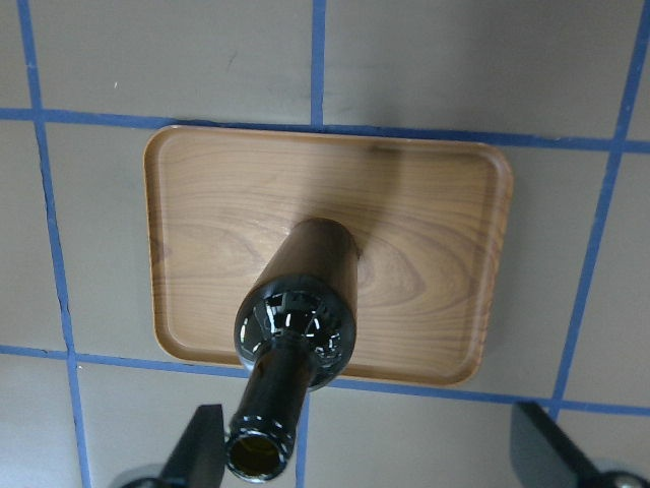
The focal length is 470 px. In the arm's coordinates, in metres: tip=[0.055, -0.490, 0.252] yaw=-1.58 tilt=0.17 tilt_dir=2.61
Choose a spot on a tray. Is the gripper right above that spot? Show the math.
Tray: pixel (423, 205)
Going straight down, the gripper lands at: (368, 233)
Error right in the image ~ 0.047 m
Error up in the image ~ 0.025 m
Image right, in the arm's axes = (cos(yaw), sin(yaw)) = (cos(-1.58), sin(-1.58)) = (-0.009, -1.000)
Image up, in the arm's axes = (-sin(yaw), cos(yaw)) = (1.000, -0.009)
Move = error right * image right + error up * image up = 0.047 * (-0.009, -1.000) + 0.025 * (1.000, -0.009) = (0.025, -0.047) m
Target = tip + move = (0.055, -0.490) + (0.025, -0.047) = (0.080, -0.537) m
Distance to move = sqrt(0.025**2 + (-0.047)**2) = 0.053 m
Lined up (within 0.02 m)? 0.053 >= 0.02, so no
